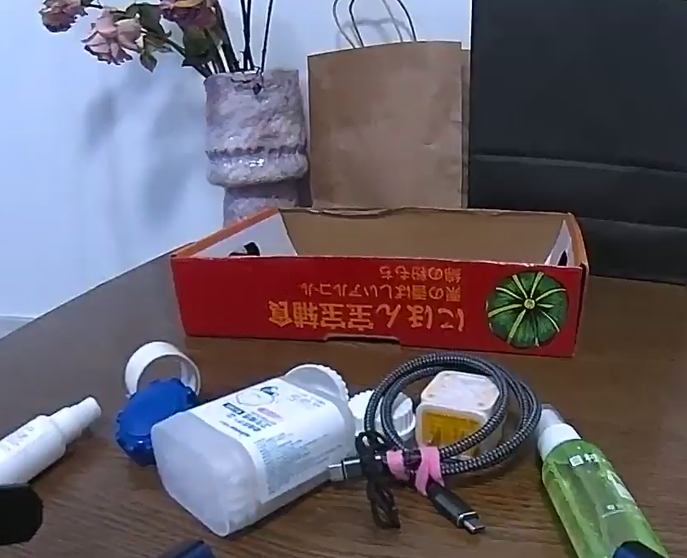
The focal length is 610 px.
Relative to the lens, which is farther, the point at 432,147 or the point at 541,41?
the point at 432,147

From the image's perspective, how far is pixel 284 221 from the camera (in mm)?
705

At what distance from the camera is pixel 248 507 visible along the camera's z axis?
25.1cm

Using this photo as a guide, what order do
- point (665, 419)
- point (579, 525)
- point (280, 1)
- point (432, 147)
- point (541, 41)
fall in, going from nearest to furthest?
point (579, 525), point (665, 419), point (541, 41), point (432, 147), point (280, 1)

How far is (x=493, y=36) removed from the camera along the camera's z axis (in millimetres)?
623

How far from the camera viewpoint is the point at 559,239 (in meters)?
0.587

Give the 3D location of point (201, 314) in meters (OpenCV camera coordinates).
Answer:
(-0.120, 0.027, 0.505)

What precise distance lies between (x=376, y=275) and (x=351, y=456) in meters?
0.185

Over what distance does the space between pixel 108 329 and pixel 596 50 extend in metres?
0.575

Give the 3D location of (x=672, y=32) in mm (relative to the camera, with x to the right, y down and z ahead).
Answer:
(334, -283, 543)

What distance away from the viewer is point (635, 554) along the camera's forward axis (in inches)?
3.93

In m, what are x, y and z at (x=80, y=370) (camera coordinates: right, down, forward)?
(-0.222, 0.067, 0.472)

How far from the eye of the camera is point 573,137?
614mm

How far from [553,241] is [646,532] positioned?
18.03 inches

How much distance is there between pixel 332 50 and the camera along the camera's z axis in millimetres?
802

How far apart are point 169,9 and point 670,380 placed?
0.635m

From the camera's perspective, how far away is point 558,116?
615mm

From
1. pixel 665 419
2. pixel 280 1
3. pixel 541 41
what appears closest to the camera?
pixel 665 419

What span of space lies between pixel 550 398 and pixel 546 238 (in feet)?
0.961

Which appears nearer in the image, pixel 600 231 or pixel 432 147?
pixel 600 231

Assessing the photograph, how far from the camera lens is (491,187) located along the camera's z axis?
66.2cm

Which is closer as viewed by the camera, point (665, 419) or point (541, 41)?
point (665, 419)

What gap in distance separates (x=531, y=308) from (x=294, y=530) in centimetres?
24.4
